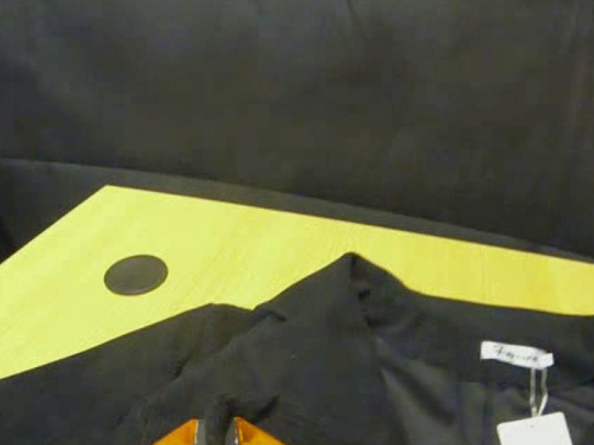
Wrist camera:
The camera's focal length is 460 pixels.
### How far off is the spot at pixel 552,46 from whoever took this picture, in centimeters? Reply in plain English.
Its depth is about 37.0 centimeters.

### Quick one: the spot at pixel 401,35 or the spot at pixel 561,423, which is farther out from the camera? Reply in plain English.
The spot at pixel 401,35, by depth.

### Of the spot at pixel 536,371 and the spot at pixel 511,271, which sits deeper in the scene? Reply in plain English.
It would be the spot at pixel 511,271.

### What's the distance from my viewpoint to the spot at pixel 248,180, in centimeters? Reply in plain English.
Maybe 56.1 centimeters.

